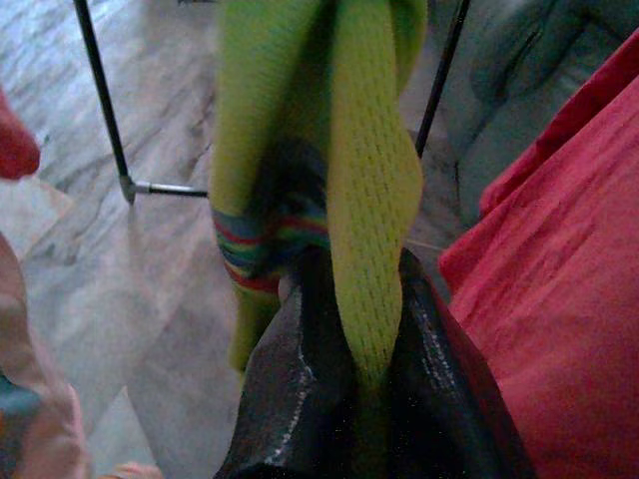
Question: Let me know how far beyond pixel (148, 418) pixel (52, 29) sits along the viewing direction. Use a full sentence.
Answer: The camera's distance to pixel (52, 29) is greater than its distance to pixel (148, 418) by 38.6 cm.

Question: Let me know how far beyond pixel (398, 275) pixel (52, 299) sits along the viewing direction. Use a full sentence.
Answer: The camera's distance to pixel (52, 299) is greater than its distance to pixel (398, 275) by 70.0 cm.

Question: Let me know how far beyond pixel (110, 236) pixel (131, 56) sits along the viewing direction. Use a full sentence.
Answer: The camera's distance to pixel (131, 56) is greater than its distance to pixel (110, 236) by 21.6 cm.

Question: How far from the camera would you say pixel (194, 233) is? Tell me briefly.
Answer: The camera's distance to pixel (194, 233) comes out to 84.7 cm.

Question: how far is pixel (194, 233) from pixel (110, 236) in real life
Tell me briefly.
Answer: The distance from pixel (110, 236) to pixel (194, 233) is 16.7 cm.

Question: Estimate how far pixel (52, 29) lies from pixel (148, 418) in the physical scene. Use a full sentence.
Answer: The segment joining pixel (148, 418) and pixel (52, 29) has a length of 101.3 cm.

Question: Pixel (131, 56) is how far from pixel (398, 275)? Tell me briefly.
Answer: The distance of pixel (398, 275) from pixel (131, 56) is about 119.5 cm.

